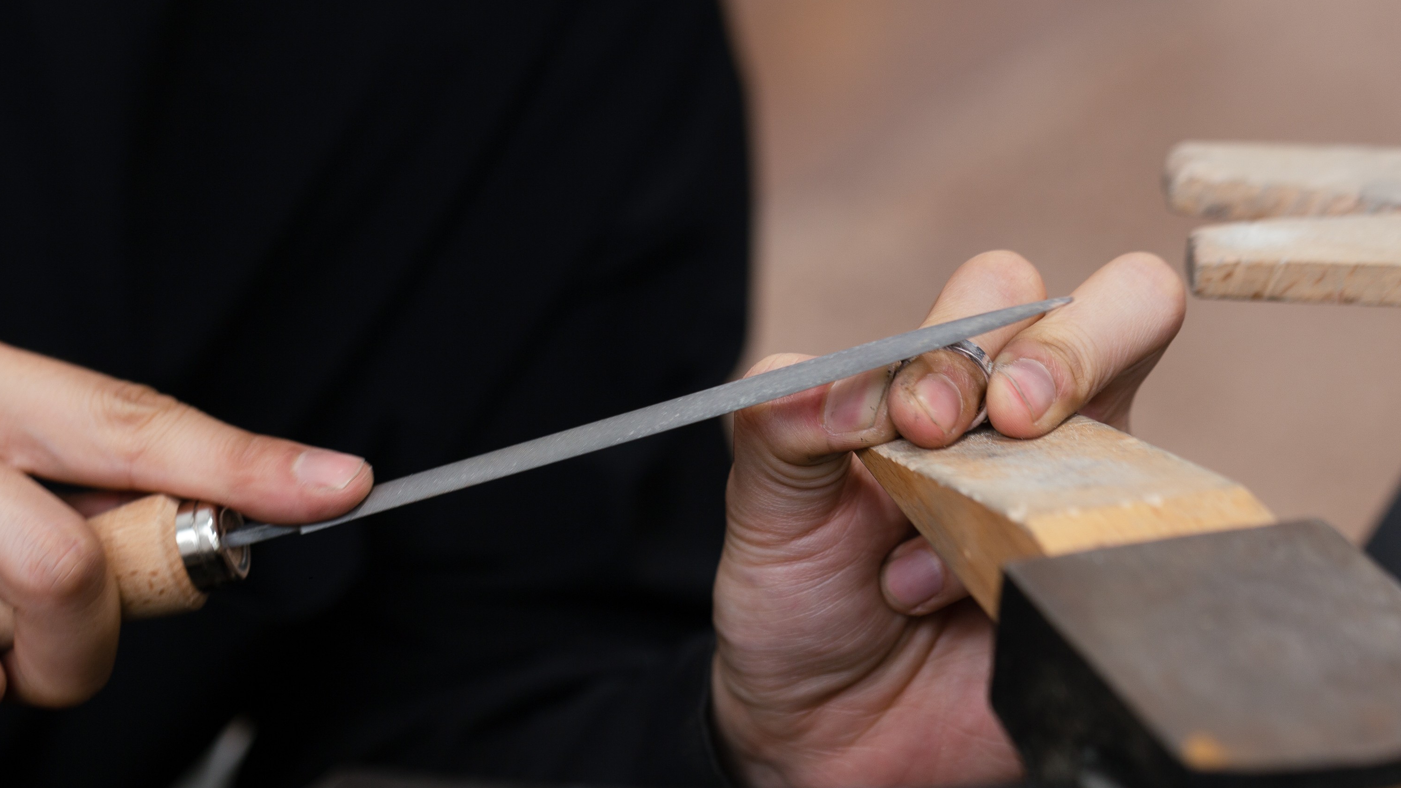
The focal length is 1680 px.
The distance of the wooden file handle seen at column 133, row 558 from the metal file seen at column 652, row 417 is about 3.9 inches.
